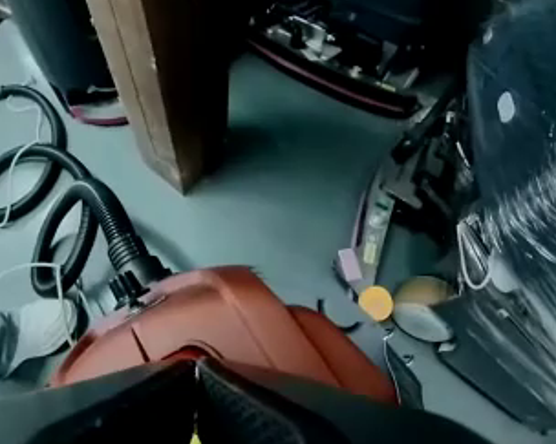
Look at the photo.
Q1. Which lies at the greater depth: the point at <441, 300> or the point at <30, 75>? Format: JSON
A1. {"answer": "point at <30, 75>"}

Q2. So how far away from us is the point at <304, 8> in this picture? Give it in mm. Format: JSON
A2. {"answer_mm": 733}

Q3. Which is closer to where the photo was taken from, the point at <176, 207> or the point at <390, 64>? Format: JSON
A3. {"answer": "point at <176, 207>"}

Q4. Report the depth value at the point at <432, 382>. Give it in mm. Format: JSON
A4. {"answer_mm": 587}

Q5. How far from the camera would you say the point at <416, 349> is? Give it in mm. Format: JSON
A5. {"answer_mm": 605}

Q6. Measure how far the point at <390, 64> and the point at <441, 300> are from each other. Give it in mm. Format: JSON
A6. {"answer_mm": 693}

